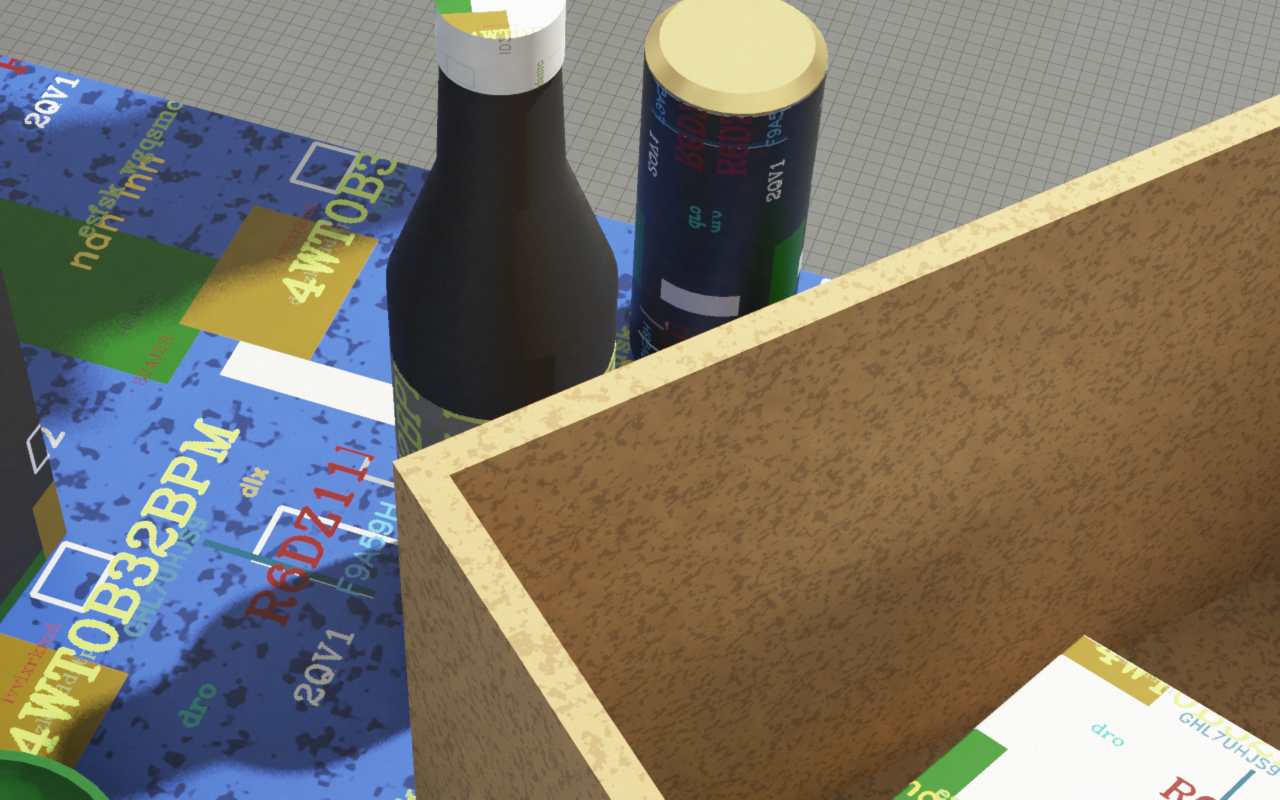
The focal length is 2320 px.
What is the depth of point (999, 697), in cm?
67.3
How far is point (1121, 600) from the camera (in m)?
0.67
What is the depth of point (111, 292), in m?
0.78
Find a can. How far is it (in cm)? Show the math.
Position in the image: (722, 165)
Opposite edges: (638, 176), (810, 185)
Size in pixels = √((810 − 638)² + (185 − 176)²) = 172 px
True size ≈ 5.1 cm
Distance = focal length × true size / size in pixels = 2320 × 5.1 / 172 = 68.8 cm
